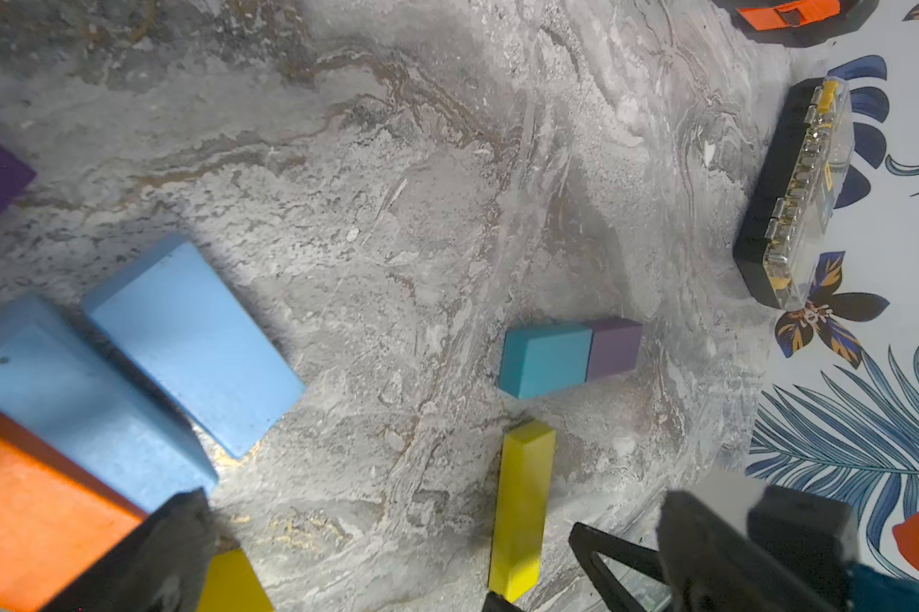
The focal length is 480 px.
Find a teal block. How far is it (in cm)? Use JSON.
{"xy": [546, 353], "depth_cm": 24.1}
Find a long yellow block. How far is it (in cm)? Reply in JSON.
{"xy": [532, 441], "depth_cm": 24.8}
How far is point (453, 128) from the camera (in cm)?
19.7
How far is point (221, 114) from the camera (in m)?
0.139
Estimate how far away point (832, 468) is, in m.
0.576
